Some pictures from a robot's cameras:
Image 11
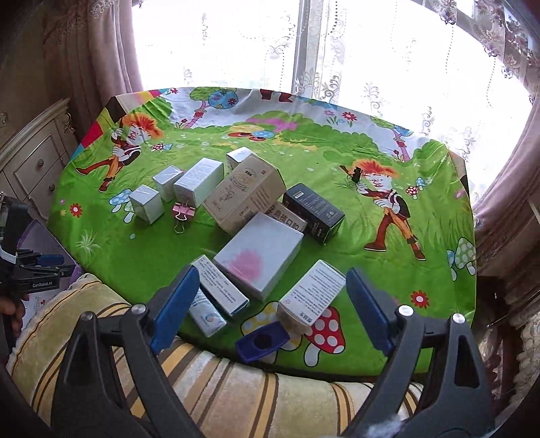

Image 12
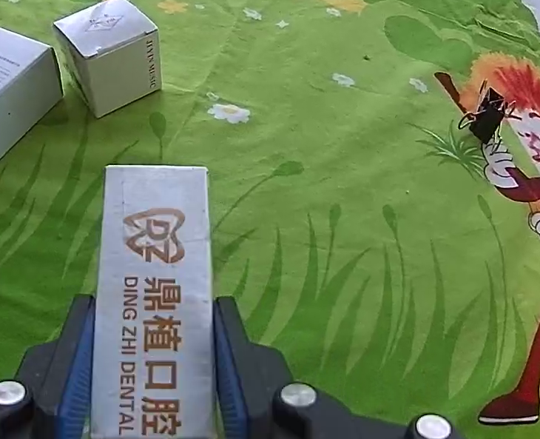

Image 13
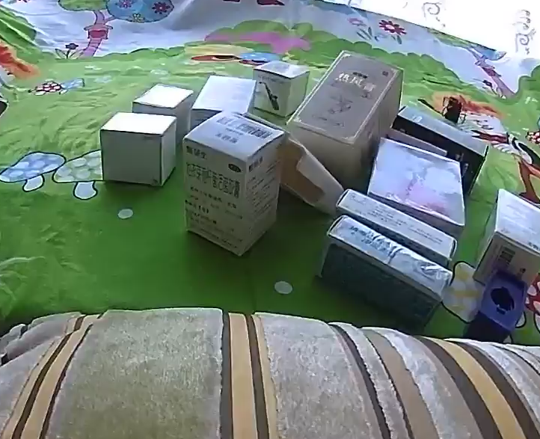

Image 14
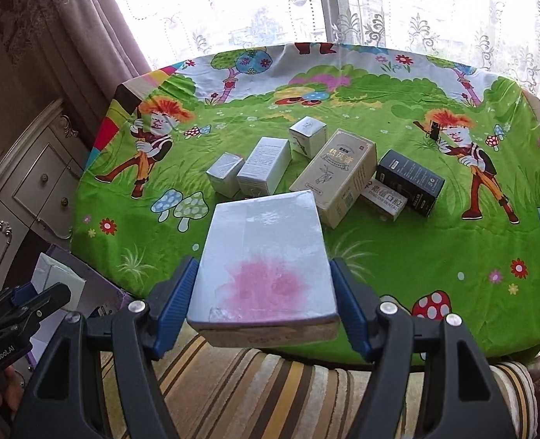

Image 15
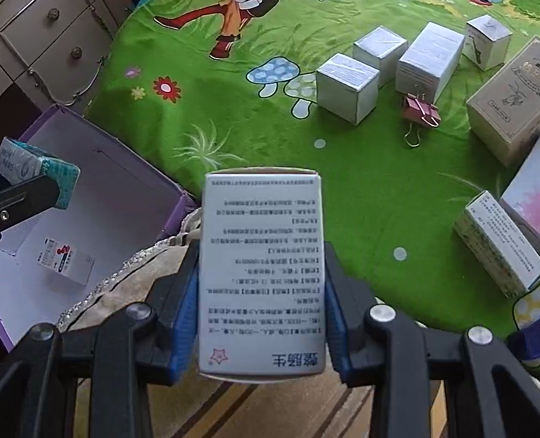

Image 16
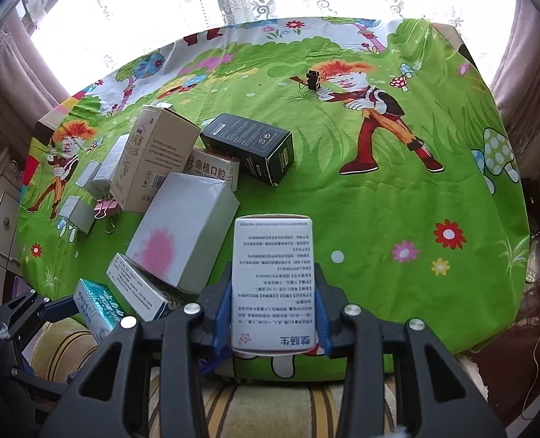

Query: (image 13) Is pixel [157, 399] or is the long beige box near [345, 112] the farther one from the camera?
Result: the long beige box near [345, 112]
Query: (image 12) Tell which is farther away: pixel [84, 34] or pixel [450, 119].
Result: pixel [450, 119]
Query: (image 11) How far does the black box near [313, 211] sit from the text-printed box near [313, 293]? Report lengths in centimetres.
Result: 11.0 cm
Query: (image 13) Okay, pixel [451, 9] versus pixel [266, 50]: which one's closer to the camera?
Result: pixel [266, 50]
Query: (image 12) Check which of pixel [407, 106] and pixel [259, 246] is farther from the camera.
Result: pixel [407, 106]
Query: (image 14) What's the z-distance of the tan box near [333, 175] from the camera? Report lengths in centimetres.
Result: 23.5 cm
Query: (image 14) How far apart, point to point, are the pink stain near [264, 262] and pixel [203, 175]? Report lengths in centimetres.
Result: 28.8 cm
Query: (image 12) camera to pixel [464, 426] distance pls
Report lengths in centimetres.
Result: 16.8 cm
